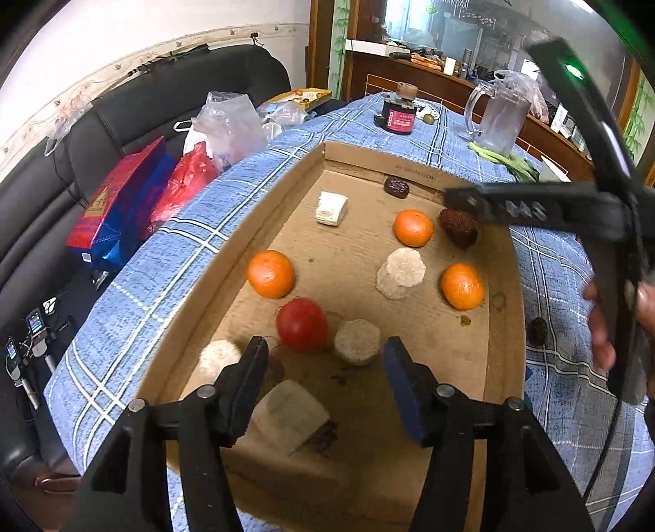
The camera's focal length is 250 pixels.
Work out how far the red tomato at (303, 323) is from the camera's viewpoint. [centimetres] Tell me briefly. -> Roughly 13.6cm from the viewpoint.
Is it the case that the dark round fruit at (396, 185) lies farther from the camera than the shallow cardboard tray at (505, 327)? -> Yes
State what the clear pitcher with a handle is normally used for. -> It is used for holding and pouring drinks.
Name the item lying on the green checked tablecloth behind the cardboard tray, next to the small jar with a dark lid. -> The tablecloth is blue, not green; a clear pitcher is there.
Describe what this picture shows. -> Black gripper jaws reach over a shallow cardboard tray holding small oranges, a tomato, pale cut chunks and dark dried fruit, on a table with a blue checked cloth beside a black sofa.
